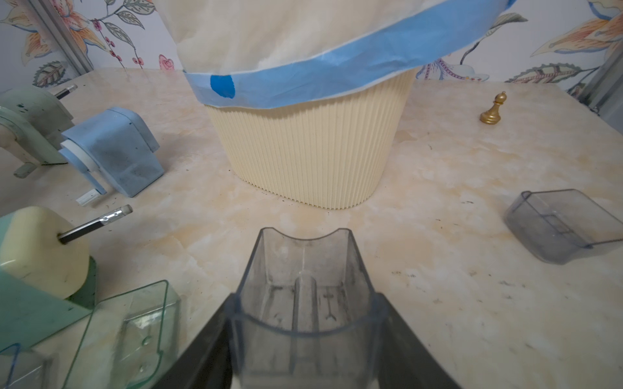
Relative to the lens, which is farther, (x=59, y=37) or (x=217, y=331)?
(x=59, y=37)

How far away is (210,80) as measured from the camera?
0.171 metres

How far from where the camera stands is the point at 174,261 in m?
0.207

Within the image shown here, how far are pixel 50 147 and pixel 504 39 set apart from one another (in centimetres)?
74.1

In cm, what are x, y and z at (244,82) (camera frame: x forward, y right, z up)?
(15.5, -4.2, 6.9)

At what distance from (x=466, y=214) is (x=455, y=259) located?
58 mm

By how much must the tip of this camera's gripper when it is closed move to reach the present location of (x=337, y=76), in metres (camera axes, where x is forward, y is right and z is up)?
(0.036, 0.020, 0.112)

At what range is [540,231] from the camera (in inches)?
7.68

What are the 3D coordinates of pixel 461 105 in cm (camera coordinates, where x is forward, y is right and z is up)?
(38.0, 27.5, 13.2)

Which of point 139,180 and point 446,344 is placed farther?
point 139,180

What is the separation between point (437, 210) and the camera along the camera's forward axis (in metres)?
0.231

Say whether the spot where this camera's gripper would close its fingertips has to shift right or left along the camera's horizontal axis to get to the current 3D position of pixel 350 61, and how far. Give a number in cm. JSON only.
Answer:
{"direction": "right", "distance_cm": 2.6}

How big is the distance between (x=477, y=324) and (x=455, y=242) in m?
0.066

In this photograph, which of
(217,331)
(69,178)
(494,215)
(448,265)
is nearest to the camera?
(217,331)

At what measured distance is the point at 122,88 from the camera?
1.725ft

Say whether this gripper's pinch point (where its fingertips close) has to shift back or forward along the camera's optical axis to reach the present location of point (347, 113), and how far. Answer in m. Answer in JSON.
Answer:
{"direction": "forward", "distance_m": 0.059}

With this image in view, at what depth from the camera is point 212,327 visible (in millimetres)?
69

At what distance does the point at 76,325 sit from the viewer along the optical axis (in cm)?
17.4

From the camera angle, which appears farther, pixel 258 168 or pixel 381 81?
pixel 258 168

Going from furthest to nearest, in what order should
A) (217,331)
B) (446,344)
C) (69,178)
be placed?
(69,178) > (446,344) > (217,331)

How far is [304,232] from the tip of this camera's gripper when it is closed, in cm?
12.6

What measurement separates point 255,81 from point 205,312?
170mm

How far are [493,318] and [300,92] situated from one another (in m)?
0.209

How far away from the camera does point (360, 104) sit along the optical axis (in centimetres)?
14.8

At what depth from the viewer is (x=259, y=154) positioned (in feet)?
0.713

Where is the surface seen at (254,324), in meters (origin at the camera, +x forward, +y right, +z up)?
(0.073, -0.017, -0.043)
